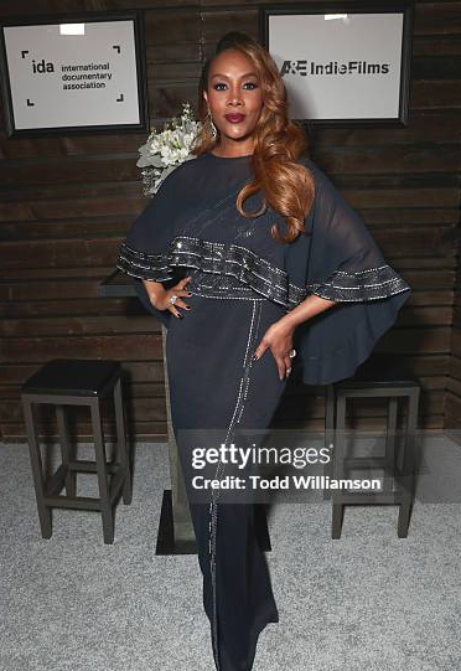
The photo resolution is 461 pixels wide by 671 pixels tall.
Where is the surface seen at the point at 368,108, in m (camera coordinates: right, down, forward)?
(0.68, -1.12, 2.90)

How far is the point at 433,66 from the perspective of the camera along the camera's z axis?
2.88 meters

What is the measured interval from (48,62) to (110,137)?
17.3 inches

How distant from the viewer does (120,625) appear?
6.47 feet

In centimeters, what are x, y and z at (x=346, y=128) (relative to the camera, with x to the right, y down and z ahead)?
(58, -104, 293)

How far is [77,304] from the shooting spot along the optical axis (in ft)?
10.5

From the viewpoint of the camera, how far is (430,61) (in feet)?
9.42

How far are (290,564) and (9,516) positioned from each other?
1291mm

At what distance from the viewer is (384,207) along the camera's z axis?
3051 millimetres

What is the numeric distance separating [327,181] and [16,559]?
1.87 meters

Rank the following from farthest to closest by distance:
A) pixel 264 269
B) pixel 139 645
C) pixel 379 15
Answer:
pixel 379 15
pixel 139 645
pixel 264 269

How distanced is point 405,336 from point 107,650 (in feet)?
7.11

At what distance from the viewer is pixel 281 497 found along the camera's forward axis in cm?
274

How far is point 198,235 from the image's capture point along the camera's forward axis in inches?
63.2

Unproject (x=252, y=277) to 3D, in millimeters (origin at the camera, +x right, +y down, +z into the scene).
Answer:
(58, -155, 1561)

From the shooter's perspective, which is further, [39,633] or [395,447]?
[395,447]

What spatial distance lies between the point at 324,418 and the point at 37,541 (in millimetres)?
1649

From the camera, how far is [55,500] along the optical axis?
241 cm

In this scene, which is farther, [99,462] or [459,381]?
[459,381]

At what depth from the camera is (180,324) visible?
1.72m

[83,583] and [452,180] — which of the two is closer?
[83,583]

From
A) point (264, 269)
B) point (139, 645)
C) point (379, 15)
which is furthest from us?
point (379, 15)

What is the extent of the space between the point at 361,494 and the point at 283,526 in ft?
1.20
